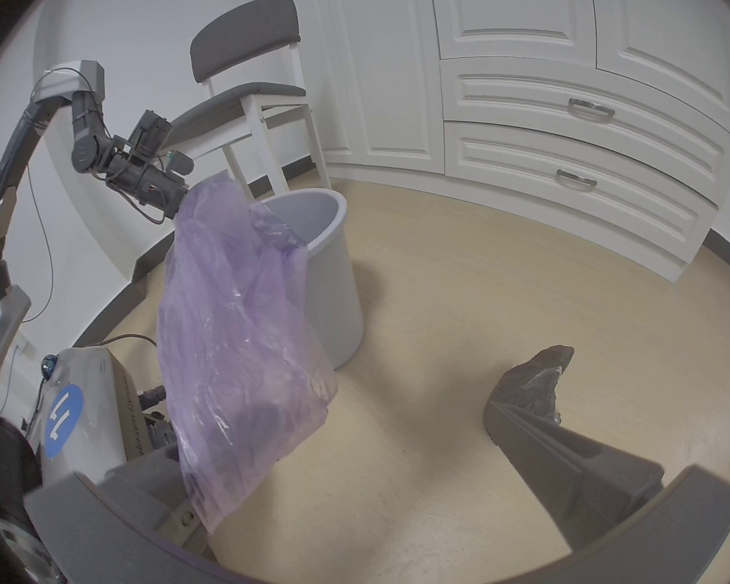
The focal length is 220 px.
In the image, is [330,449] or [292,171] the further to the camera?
[292,171]

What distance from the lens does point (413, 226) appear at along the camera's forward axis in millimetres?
637

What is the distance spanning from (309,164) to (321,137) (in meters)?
0.398

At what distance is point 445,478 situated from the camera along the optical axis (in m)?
0.224

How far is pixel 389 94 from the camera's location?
60.0 centimetres

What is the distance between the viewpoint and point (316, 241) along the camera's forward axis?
0.207 metres

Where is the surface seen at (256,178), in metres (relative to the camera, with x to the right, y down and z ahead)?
(-0.628, -0.646, 1.150)

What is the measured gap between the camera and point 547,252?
1.501 feet

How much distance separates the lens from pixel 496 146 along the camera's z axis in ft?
1.628

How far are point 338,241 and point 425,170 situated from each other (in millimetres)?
655

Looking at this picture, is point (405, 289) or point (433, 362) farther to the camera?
point (405, 289)

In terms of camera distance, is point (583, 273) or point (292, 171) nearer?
point (583, 273)

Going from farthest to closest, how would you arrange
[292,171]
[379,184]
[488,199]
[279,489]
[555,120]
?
[292,171] > [379,184] > [488,199] > [555,120] > [279,489]

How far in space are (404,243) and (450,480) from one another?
52.2 cm

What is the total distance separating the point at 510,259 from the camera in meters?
0.467

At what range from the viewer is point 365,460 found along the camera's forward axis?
0.861 feet

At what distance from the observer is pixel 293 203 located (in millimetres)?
344

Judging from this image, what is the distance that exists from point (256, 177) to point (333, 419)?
1.319 m

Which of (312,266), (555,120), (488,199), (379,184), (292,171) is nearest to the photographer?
(312,266)

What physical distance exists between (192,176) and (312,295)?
1208 millimetres

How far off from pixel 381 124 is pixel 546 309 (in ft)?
2.606

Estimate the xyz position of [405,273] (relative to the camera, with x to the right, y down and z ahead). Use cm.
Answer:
(9.2, -4.1, 50.4)

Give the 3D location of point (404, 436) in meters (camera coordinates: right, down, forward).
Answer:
(0.053, 0.201, 0.275)
